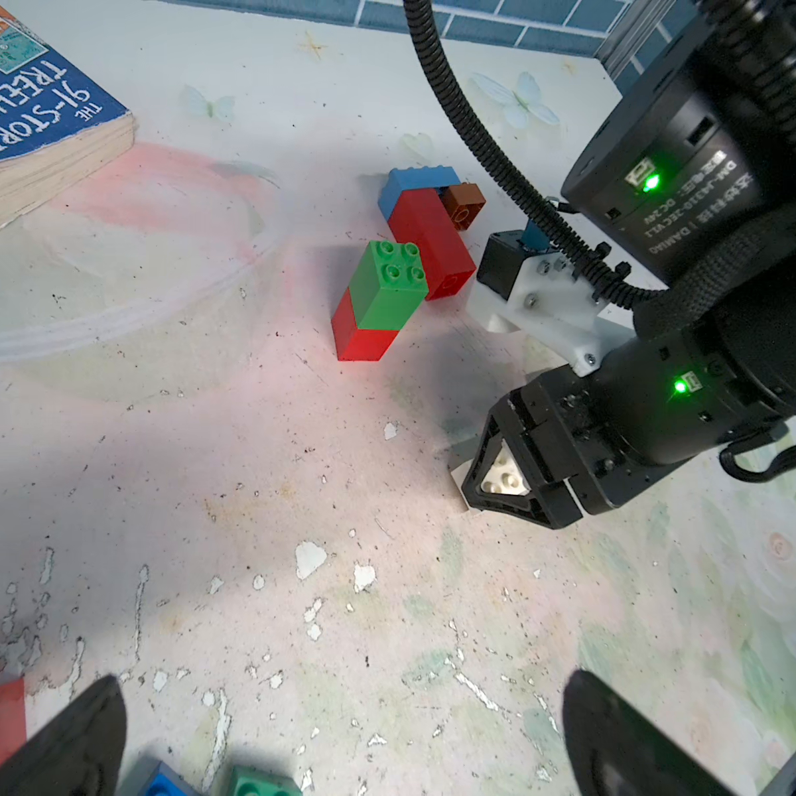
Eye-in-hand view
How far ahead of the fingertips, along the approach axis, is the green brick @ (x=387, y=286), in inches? Approximately 7.8 in
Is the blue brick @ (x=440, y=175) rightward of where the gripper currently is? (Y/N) Y
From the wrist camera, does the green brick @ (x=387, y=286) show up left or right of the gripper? Right
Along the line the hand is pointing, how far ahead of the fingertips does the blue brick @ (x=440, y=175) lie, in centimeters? Approximately 35.8 cm
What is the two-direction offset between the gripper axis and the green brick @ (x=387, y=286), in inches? Right by 1.0 in, then up by 1.5 in
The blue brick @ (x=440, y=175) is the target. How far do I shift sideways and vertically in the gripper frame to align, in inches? Right by 3.2 in, then up by 3.7 in
